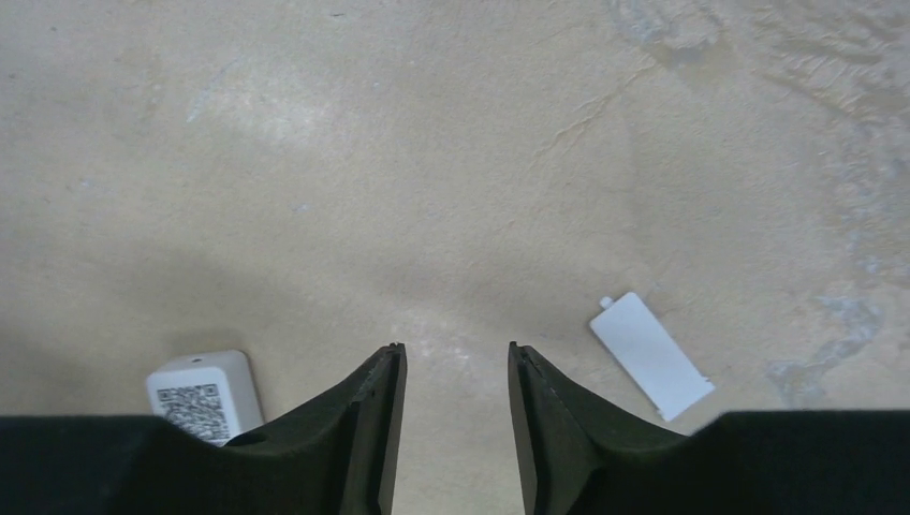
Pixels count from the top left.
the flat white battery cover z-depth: 20.5 centimetres.
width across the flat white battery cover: 2.5 centimetres.
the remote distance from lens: 19.0 centimetres.
